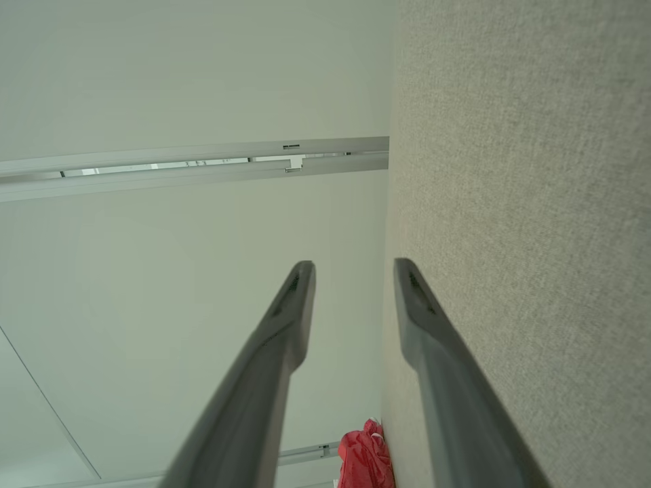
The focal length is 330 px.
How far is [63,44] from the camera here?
0.531m

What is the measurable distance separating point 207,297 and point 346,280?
0.320 meters

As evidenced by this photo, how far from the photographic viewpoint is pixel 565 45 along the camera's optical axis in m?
0.122

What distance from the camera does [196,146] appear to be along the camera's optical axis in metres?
0.625

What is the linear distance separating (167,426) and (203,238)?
1.906ft

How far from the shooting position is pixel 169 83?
57.4 cm

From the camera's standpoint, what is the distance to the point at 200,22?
0.542 meters

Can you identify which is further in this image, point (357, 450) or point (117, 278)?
point (117, 278)

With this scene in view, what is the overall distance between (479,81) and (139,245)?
27.62 inches

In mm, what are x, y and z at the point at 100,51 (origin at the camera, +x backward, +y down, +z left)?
(-539, -311, 362)

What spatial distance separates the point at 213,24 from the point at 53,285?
611mm

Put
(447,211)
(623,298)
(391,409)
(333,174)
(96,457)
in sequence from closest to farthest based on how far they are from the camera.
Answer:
(623,298) < (447,211) < (391,409) < (333,174) < (96,457)

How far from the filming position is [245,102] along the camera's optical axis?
1.979ft

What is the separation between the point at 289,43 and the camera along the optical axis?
0.570 m

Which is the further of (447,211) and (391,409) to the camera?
(391,409)

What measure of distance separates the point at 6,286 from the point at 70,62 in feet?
1.580

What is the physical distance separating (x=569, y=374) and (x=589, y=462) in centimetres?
3.7

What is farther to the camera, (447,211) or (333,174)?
(333,174)

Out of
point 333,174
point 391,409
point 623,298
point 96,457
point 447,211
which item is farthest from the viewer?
point 96,457

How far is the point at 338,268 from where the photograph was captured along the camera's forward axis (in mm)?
777

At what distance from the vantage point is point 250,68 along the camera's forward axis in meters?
0.580

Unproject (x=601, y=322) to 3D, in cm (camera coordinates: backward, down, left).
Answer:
(-11.9, 3.0, -10.5)

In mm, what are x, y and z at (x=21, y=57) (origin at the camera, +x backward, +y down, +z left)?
(-536, -303, 492)
